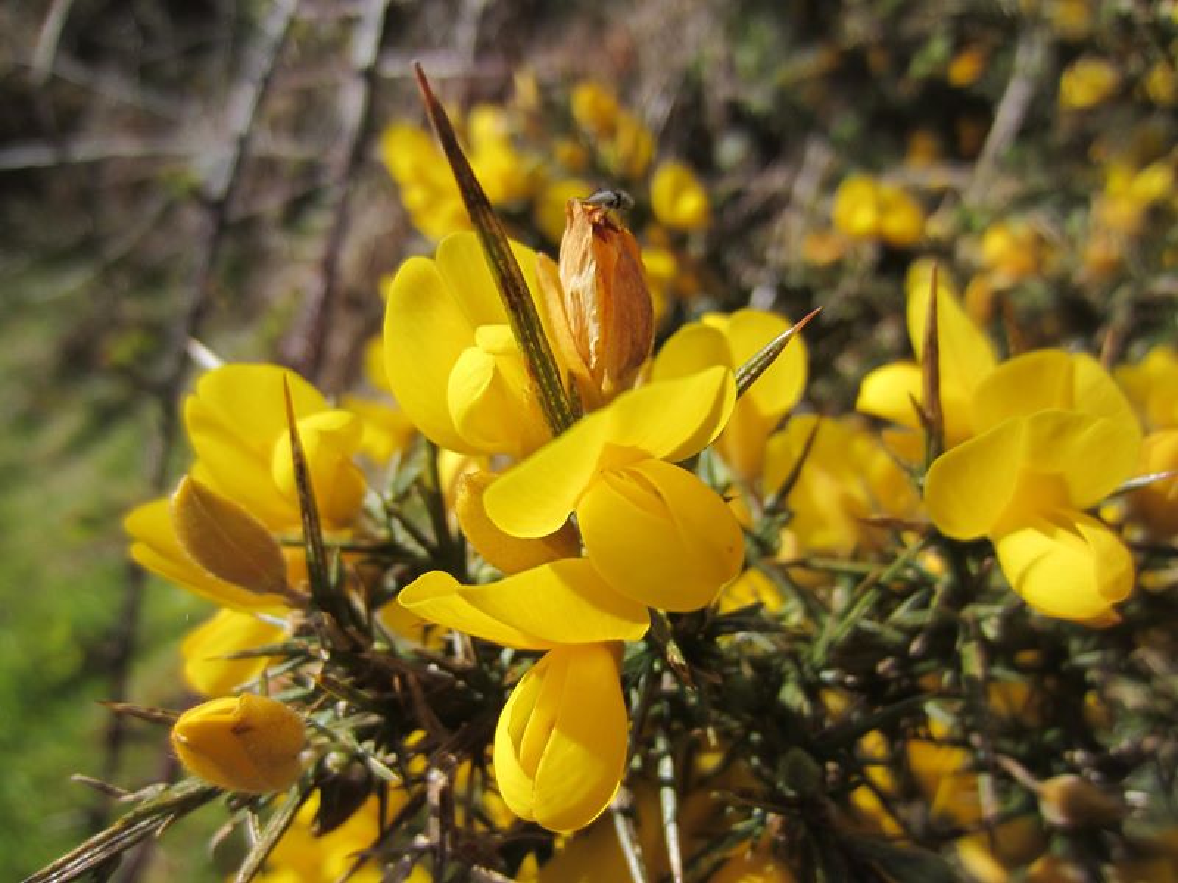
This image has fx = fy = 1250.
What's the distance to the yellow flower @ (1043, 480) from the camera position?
Approx. 92 mm.
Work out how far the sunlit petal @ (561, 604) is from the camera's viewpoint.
Approx. 76 mm.
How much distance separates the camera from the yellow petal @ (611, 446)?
Approx. 77 mm.
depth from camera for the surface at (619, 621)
Approx. 77 mm.
